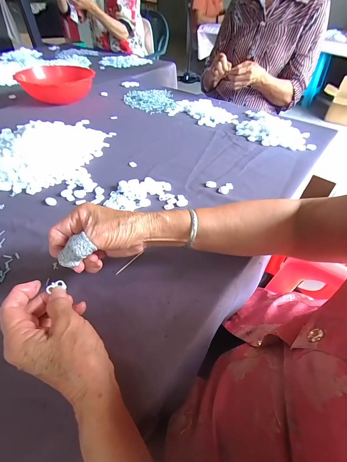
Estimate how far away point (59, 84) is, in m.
0.705
